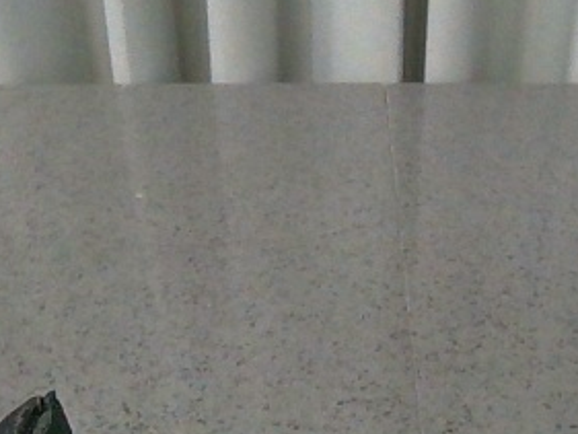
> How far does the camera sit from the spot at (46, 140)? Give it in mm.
571 mm
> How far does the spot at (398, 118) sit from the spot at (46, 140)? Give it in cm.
24.9 cm
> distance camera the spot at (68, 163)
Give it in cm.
53.9 cm
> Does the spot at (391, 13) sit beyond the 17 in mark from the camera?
yes
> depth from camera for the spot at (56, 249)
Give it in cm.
44.6 cm
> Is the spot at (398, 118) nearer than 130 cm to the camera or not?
yes
